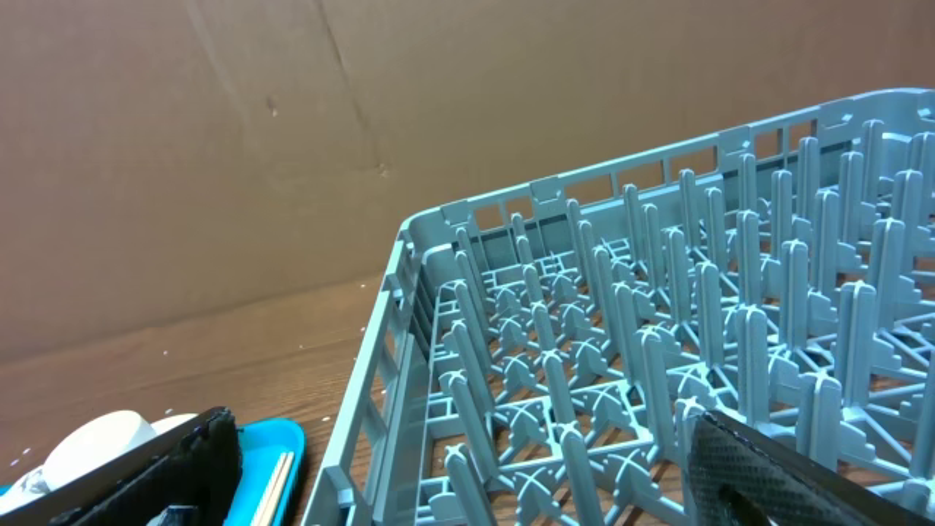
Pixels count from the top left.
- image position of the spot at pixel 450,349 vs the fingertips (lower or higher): higher
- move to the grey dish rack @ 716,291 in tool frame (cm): right by 17.2, down by 8.2 and forward by 21.4
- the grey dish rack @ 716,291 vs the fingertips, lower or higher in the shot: higher
